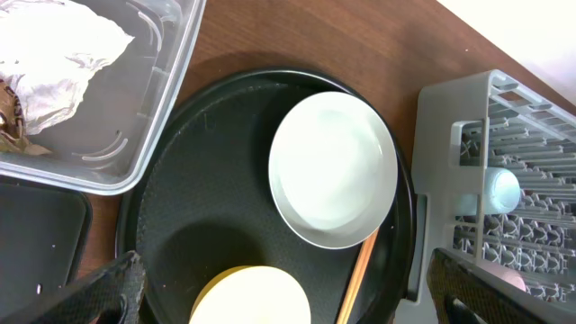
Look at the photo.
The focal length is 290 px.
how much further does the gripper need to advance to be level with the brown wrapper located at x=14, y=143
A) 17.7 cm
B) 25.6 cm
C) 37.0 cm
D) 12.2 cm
D) 12.2 cm
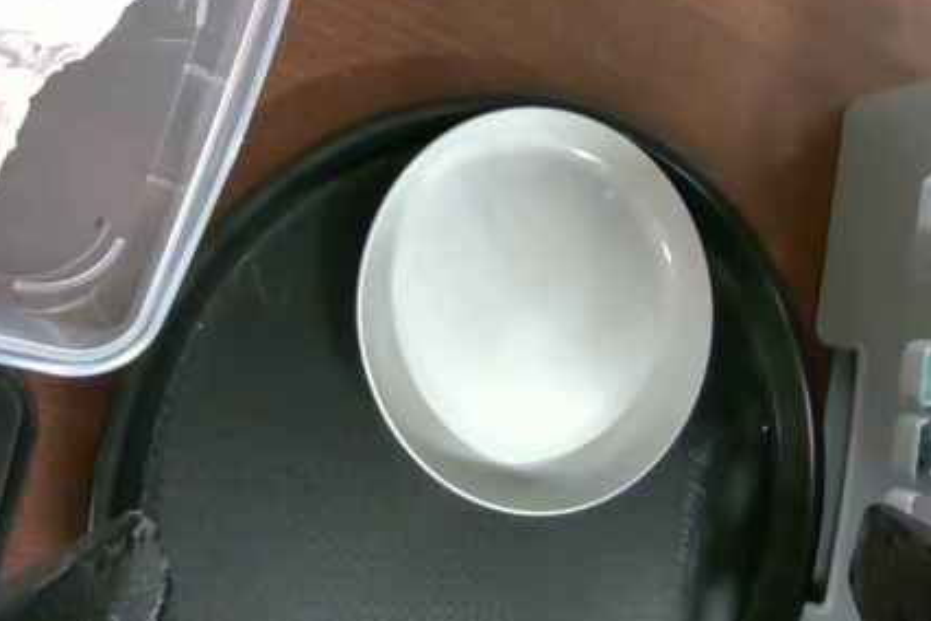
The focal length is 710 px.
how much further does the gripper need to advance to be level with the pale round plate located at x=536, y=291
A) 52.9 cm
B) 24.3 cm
B) 24.3 cm
